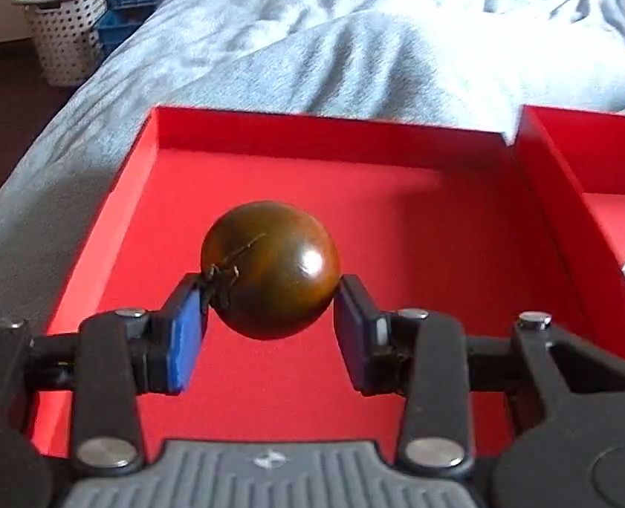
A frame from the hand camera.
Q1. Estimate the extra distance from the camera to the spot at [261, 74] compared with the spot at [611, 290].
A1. 181 millimeters farther.

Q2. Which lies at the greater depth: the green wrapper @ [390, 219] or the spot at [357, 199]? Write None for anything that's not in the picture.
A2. None

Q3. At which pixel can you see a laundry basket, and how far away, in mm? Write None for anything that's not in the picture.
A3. [65, 26], 1582 millimeters

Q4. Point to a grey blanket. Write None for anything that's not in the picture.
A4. [384, 48]

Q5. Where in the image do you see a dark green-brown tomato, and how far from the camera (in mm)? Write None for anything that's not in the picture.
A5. [270, 269], 137 millimeters

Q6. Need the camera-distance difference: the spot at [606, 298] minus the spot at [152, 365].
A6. The spot at [606, 298] is farther by 125 millimeters.

